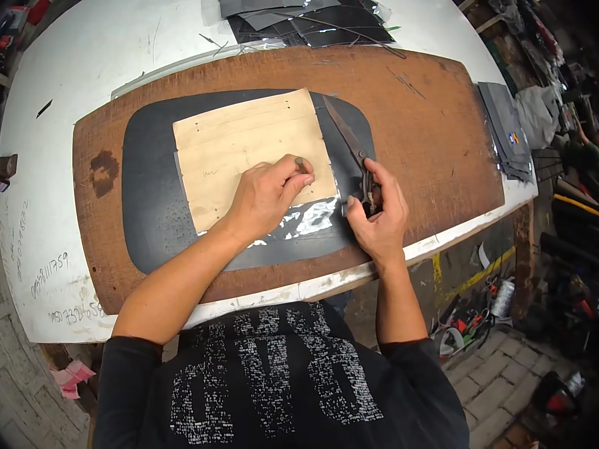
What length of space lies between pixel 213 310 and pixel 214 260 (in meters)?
0.132

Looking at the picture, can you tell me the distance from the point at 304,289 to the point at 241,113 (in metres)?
0.295

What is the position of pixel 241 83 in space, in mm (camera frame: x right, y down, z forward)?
(-91, -229, 315)

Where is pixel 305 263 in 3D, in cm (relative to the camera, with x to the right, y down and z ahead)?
(0.9, 5.9, 34.6)

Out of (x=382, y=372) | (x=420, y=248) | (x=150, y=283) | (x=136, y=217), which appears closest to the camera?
(x=382, y=372)

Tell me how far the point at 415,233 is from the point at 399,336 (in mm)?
179

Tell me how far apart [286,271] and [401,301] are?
0.188 metres

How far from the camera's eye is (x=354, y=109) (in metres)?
0.344

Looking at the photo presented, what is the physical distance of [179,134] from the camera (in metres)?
0.293

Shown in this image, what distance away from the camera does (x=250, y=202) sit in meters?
0.261

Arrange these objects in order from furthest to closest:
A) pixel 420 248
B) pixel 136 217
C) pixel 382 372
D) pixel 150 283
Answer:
pixel 420 248
pixel 136 217
pixel 150 283
pixel 382 372

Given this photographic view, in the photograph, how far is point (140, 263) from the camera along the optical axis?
11.73 inches

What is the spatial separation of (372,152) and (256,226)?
224 mm

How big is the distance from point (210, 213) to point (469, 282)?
1793mm

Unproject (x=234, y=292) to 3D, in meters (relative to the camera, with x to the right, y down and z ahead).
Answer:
(-0.098, 0.103, 0.332)

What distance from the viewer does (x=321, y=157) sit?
0.328 metres

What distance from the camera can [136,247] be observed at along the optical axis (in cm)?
29.7

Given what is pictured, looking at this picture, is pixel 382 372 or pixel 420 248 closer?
pixel 382 372

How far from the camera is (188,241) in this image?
1.033ft

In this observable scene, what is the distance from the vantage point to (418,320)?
0.325m

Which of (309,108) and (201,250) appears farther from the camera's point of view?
(309,108)

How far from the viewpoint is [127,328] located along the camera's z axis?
0.215 metres
